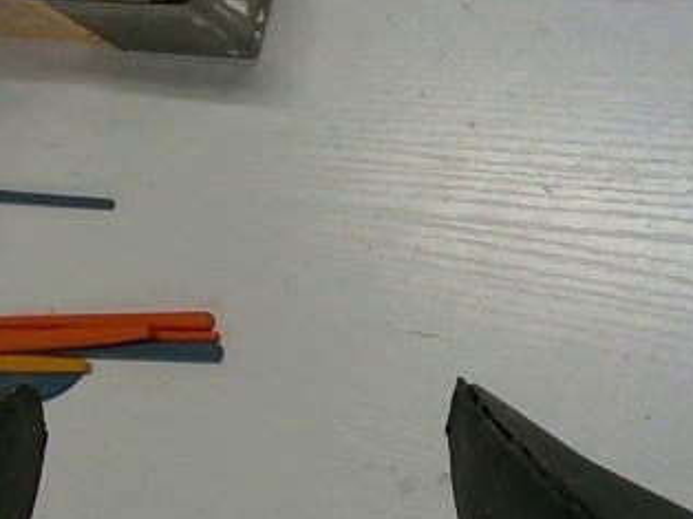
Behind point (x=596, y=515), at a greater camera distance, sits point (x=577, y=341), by 21.5 cm.
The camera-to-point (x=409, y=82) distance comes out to 34.1 cm.
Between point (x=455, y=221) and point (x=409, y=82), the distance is 5.9 cm.
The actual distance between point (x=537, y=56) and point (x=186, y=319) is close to 16.9 cm.
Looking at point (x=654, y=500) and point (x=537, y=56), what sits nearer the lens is point (x=654, y=500).
